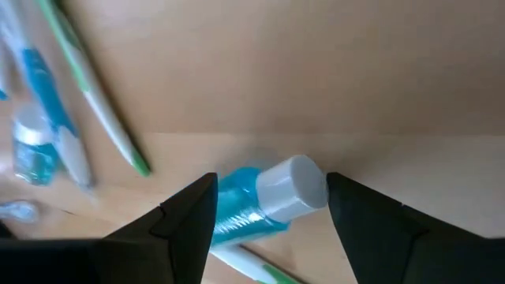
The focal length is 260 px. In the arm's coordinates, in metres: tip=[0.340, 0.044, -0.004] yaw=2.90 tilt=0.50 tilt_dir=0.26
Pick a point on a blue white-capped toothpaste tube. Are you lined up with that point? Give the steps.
Blue white-capped toothpaste tube: at (268, 198)
Where the gripper would land: (275, 183)
Gap right in the picture: about 0.001 m
Gap up in the picture: about 0.002 m
Picture right, in the arm's axes = (cos(yaw), sin(yaw)) = (cos(2.90), sin(2.90)) = (-0.971, 0.239)
Picture up, in the arm's axes = (-sin(yaw), cos(yaw)) = (-0.239, -0.971)
Move = gap right * picture right + gap up * picture up = 0.001 * (-0.971, 0.239) + 0.002 * (-0.239, -0.971) = (-0.001, -0.002) m
Goal = tip + move = (0.340, 0.044) + (-0.001, -0.002) = (0.339, 0.042) m
Length of the move = sqrt((-0.001)^2 + (-0.002)^2) = 0.002 m
Lined up (within 0.02 m)? 0.002 < 0.02, so yes
